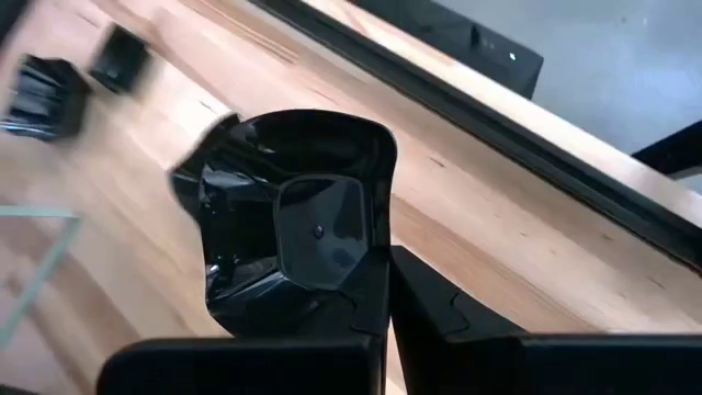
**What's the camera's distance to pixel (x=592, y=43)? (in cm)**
101.3 centimeters

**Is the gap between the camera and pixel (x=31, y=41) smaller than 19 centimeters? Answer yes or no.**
no

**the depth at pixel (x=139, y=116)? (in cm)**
36.9 centimeters

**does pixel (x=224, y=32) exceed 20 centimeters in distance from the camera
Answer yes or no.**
yes

